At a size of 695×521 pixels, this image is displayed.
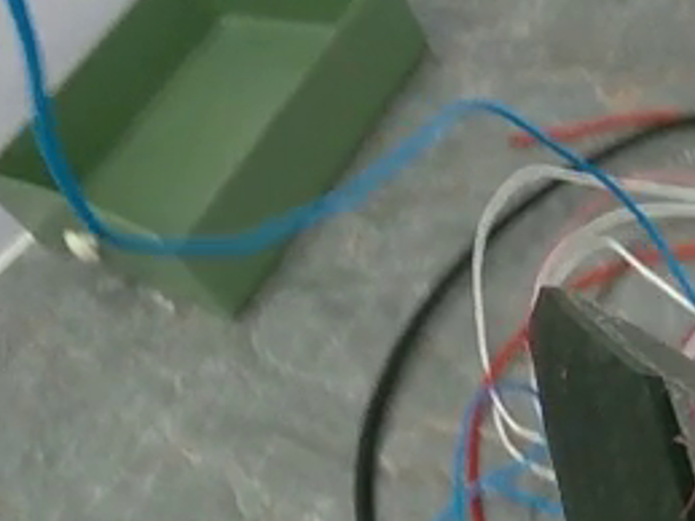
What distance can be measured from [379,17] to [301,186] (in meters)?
0.096

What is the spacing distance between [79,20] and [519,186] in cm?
34.2

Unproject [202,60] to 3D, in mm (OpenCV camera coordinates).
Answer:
(-92, -127, 656)

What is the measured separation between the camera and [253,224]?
49.5 centimetres

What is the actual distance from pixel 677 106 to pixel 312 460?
220mm

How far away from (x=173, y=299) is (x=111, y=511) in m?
0.115

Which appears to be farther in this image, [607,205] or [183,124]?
[183,124]

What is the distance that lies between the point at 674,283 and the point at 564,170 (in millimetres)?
77

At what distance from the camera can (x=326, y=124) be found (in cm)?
51.5

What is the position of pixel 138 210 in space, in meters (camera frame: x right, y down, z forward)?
(-0.119, -0.028, 0.590)

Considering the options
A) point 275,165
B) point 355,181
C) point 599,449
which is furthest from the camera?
point 355,181

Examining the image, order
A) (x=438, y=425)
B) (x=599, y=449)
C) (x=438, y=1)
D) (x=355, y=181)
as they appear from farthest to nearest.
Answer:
(x=438, y=1)
(x=355, y=181)
(x=438, y=425)
(x=599, y=449)

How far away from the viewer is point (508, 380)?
0.418 metres

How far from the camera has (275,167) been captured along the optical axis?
49.6 centimetres

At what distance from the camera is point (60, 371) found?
0.541 metres

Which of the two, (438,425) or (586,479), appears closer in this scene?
(586,479)

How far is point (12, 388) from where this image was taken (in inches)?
21.69

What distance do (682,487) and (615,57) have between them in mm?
428

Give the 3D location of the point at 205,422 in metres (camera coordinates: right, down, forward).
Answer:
(-0.064, 0.072, 0.476)

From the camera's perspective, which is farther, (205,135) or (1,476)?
(205,135)

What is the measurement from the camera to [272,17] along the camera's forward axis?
0.640 metres

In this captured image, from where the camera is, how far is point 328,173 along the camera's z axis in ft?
1.728

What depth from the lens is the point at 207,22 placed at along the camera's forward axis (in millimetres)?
668
